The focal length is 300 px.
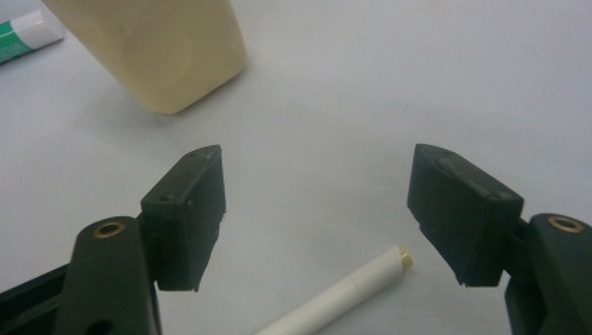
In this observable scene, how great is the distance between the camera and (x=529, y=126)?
17.0 cm

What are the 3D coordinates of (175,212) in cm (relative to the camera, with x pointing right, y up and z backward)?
(-2.7, -1.0, -6.8)

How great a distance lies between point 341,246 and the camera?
0.153 m

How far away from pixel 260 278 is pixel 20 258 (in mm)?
146

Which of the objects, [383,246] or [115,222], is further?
[383,246]

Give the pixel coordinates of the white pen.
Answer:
[335,296]

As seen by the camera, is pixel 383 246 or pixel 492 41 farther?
pixel 492 41

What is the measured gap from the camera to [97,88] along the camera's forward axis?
237mm

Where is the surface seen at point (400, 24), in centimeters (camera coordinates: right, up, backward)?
(7.8, 10.6, -22.2)

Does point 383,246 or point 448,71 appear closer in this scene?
point 383,246

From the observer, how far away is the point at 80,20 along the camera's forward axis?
13.7 cm

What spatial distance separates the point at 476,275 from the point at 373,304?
0.074 m

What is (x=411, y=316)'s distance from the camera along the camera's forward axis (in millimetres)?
135

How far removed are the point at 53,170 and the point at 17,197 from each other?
0.026 meters

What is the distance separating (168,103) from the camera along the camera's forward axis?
19.3 centimetres

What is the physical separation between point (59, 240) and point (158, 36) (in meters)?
0.132

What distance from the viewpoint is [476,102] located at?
0.182 metres

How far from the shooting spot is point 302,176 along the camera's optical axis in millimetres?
175
